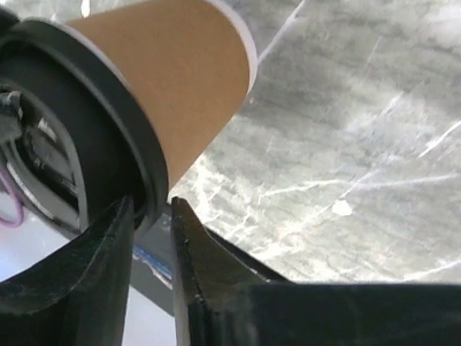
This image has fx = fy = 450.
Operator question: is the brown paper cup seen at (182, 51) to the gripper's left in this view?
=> no
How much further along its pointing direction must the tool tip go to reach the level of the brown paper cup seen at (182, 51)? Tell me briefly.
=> About 5.3 centimetres, forward only.
